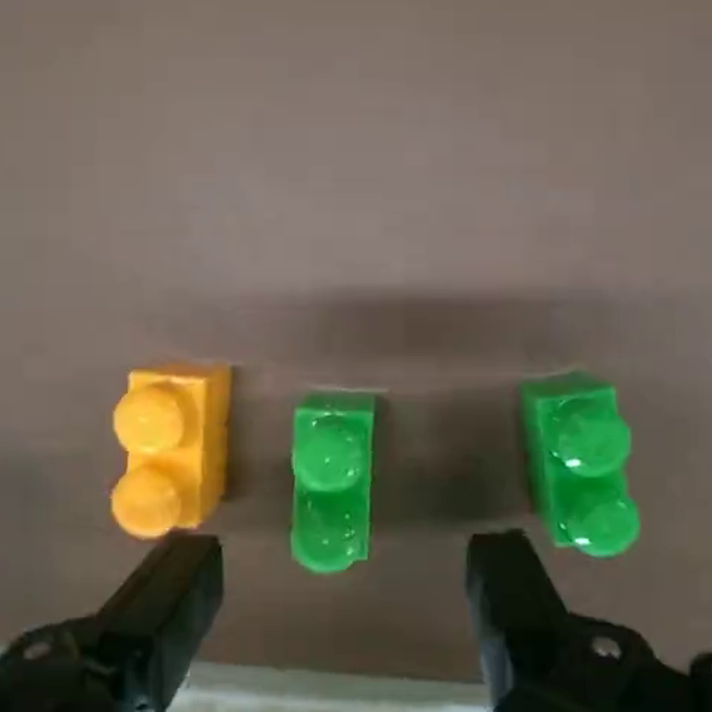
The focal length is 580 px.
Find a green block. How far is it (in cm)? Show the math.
Position in the image: (331, 456)
Endpoints: (327, 572), (335, 394)
Apparent size = √((335 − 327)² + (572 − 394)²) = 178 px
Actual size ≈ 7.0 cm
Distance from the camera = focal length × actual size ÷ apparent size = 580 × 7.0 ÷ 178 = 22.8 cm
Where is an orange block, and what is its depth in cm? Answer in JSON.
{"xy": [169, 419], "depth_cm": 20.8}
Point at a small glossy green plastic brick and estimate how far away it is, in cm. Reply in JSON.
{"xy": [576, 429], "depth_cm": 20.9}
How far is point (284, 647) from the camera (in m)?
0.276
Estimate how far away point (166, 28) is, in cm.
23.9
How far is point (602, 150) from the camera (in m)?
0.242
